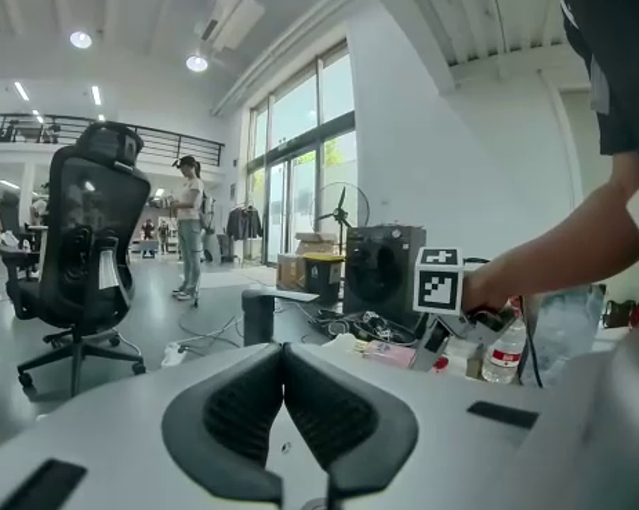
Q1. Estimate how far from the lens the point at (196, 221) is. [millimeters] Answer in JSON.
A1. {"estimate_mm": 2080}

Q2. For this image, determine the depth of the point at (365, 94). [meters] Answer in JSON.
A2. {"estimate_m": 2.644}

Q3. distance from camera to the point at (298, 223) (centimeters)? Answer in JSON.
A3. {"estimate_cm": 432.3}

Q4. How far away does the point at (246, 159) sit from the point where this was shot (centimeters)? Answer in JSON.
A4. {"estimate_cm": 556.2}

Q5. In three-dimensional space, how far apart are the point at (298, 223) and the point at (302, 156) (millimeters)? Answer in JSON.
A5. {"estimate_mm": 1458}

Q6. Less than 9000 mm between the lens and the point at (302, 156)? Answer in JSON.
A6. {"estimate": true}

